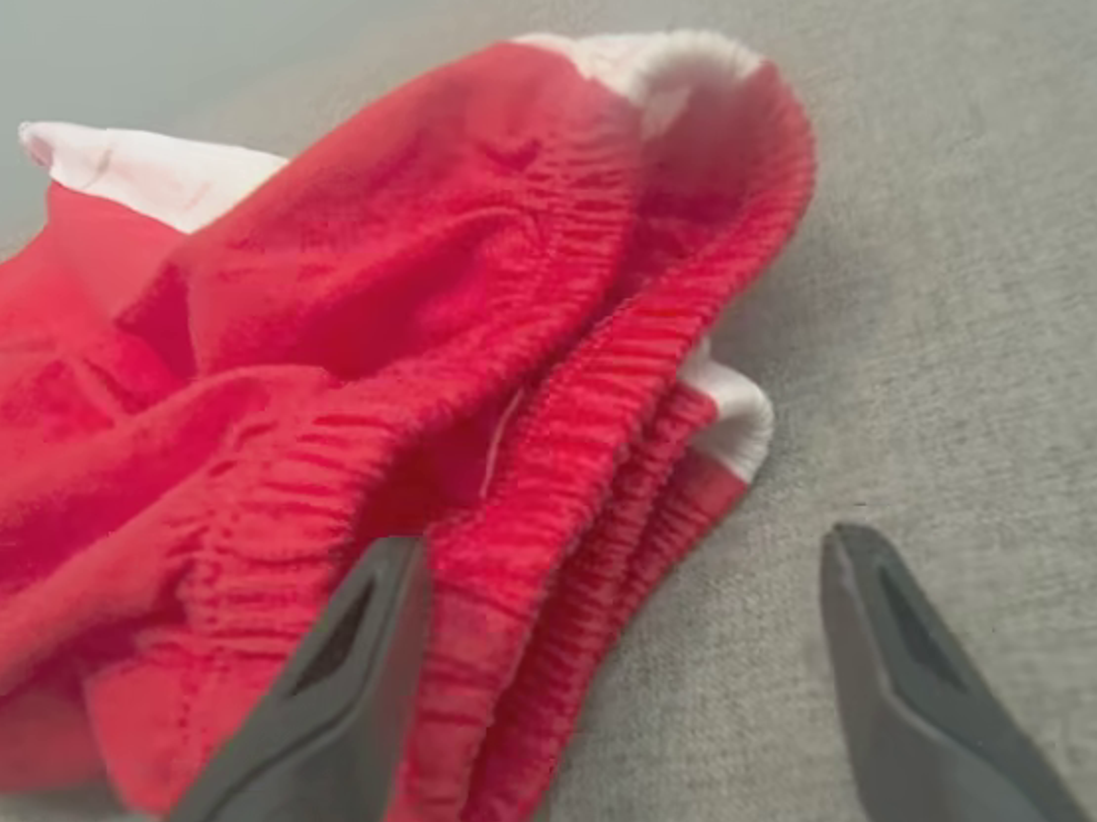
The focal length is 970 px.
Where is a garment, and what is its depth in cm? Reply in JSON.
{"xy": [344, 348], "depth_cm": 14.7}
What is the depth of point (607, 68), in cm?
12.9
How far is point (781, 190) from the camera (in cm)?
13.8
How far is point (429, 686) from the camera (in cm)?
11.6
